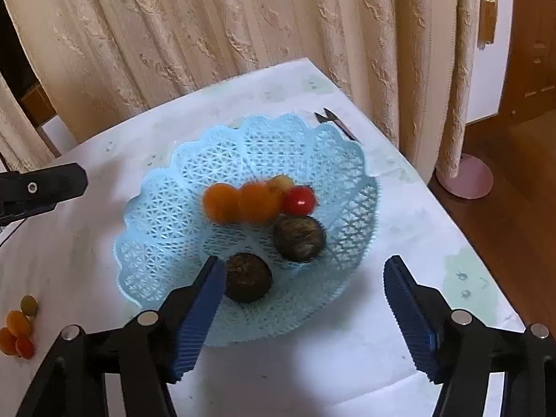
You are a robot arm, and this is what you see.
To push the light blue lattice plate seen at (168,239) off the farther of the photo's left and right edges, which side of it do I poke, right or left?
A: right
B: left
B

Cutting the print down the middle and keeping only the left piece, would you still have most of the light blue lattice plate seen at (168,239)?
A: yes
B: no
A

